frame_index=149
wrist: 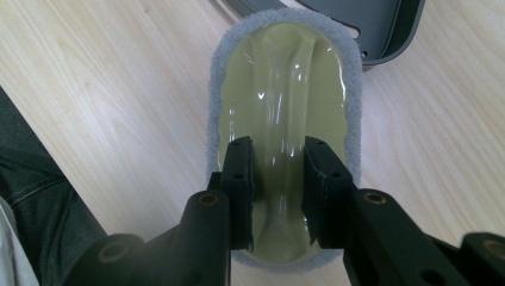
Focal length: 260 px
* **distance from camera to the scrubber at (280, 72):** 9.6 centimeters.
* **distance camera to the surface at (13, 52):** 22.5 centimeters.
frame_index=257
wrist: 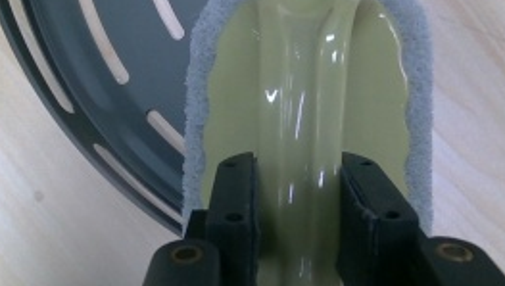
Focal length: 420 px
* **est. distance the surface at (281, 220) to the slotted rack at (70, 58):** 19.3 centimeters.
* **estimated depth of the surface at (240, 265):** 7.7 centimeters.
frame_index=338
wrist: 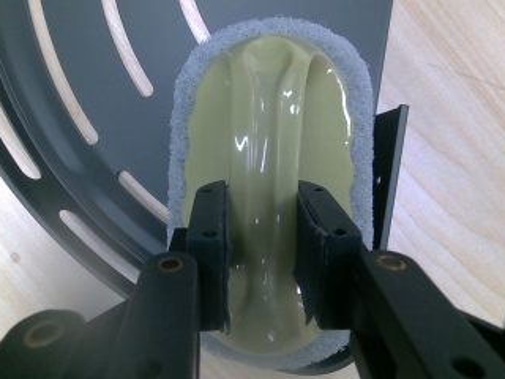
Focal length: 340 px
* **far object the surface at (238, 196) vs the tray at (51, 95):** The tray at (51, 95).
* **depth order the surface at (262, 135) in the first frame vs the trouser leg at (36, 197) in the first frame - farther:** The trouser leg at (36, 197) in the first frame.
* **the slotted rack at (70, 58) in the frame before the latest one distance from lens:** 24.0 centimeters.
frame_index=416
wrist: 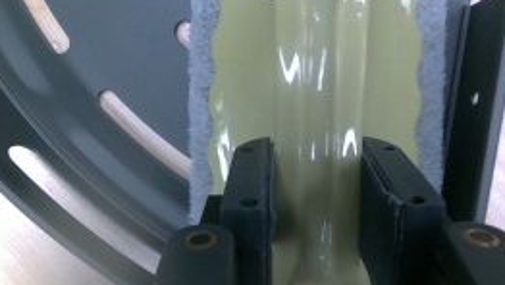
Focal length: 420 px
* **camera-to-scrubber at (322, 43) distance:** 9.4 centimeters.
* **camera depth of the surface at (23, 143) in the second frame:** 24.6 centimeters.
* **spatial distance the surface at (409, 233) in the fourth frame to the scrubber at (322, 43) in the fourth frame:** 4.5 centimeters.
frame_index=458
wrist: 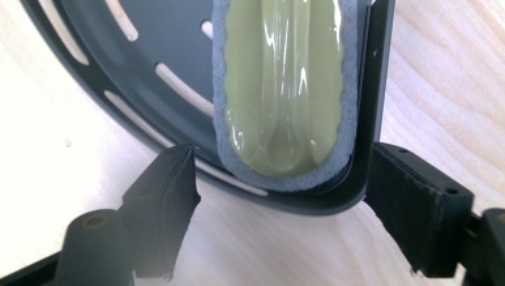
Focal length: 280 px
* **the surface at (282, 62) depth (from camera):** 13.6 centimeters.
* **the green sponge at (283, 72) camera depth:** 13.7 centimeters.
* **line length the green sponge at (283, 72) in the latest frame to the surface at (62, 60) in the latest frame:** 11.7 centimeters.
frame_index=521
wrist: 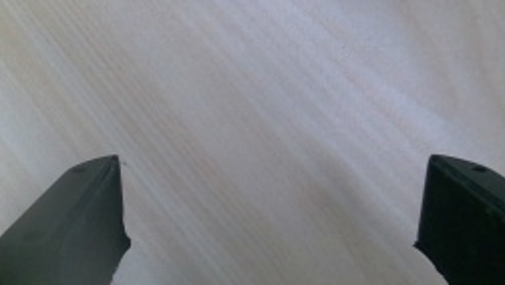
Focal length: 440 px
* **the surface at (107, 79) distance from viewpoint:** 15.8 centimeters.
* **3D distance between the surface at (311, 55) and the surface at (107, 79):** 7.4 centimeters.
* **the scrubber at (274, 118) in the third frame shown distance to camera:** 9.5 centimeters.
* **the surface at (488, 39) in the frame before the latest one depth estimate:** 16.8 centimeters.
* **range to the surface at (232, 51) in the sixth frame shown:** 15.7 centimeters.
